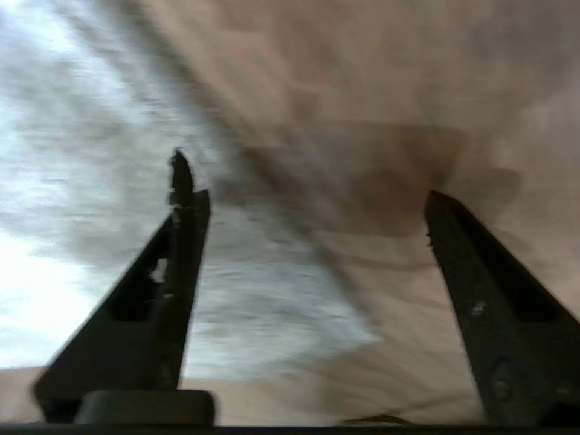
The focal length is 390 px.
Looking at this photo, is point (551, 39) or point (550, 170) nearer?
point (551, 39)

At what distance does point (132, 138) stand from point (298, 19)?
0.067m

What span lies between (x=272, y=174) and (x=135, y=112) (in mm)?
52

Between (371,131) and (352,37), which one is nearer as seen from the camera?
(352,37)

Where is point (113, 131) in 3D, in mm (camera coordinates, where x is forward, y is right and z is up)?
(132, -60, 29)

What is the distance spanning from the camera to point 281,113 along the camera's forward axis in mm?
135

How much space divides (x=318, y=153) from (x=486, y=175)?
0.064 metres

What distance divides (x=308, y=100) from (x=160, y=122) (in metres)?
0.051

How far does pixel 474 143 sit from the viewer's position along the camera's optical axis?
14.1cm

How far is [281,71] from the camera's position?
0.124 meters

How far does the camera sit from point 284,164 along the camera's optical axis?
14.7 cm

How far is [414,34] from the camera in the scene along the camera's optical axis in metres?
0.113

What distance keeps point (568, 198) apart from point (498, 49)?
7.5 cm

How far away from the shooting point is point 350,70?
12.3cm

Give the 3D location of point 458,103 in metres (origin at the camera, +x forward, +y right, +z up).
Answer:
(0.130, 0.056, 0.038)

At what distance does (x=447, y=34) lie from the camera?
0.113 meters

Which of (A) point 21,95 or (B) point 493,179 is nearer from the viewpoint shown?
(A) point 21,95

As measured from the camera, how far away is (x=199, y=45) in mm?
118

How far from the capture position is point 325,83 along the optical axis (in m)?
0.127

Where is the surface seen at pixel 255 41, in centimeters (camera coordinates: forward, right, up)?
(11.7, -1.0, 5.2)

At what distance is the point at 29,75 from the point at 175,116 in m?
0.044
